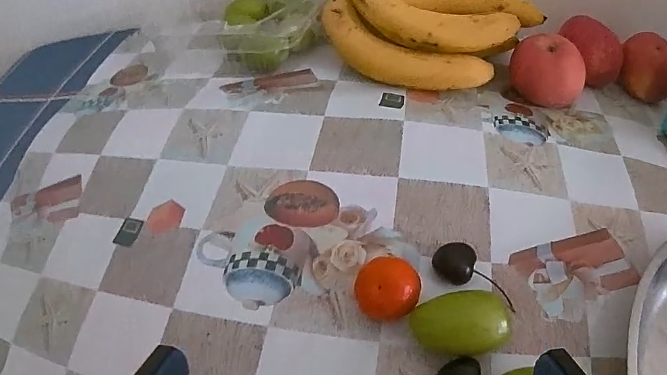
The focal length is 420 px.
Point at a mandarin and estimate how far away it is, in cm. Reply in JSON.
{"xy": [388, 287], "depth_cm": 22.3}
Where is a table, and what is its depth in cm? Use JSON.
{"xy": [283, 130], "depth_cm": 33.3}
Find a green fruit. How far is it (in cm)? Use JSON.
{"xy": [460, 323], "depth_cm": 20.7}
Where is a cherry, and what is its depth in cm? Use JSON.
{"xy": [454, 262], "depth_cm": 24.4}
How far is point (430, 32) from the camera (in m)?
0.328
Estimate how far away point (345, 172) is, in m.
0.306
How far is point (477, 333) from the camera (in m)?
0.205
